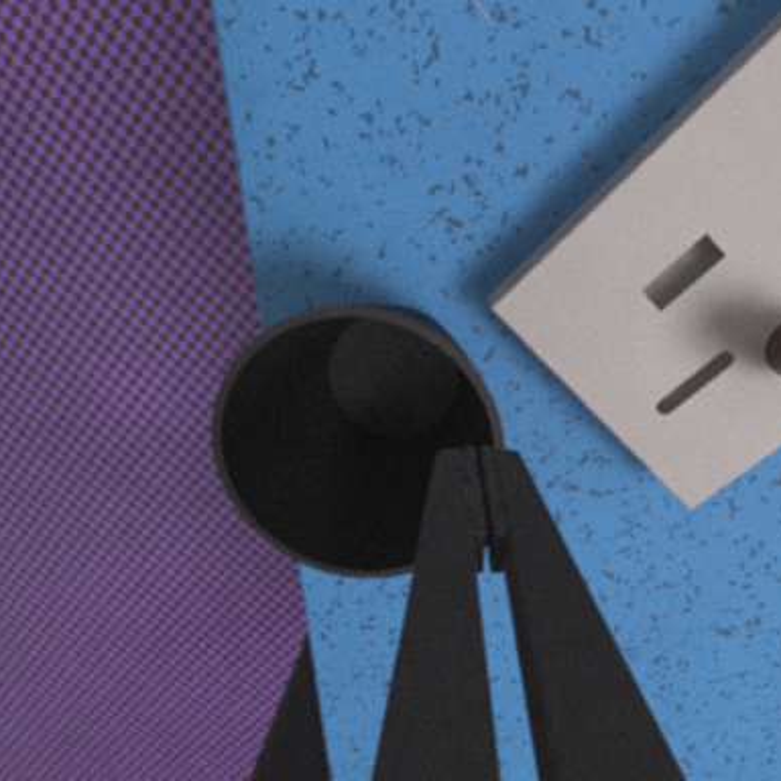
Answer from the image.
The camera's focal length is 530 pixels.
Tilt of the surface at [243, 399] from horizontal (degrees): 82 deg
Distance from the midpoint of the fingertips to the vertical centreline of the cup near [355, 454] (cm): 2.9 cm
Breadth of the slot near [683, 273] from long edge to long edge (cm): 0.9 cm
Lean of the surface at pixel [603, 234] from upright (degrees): 90 deg
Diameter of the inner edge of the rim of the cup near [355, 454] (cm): 6.6 cm
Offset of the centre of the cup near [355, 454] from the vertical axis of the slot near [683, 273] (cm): 9.3 cm
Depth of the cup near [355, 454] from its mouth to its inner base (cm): 6.5 cm
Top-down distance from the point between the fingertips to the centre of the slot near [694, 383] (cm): 6.5 cm
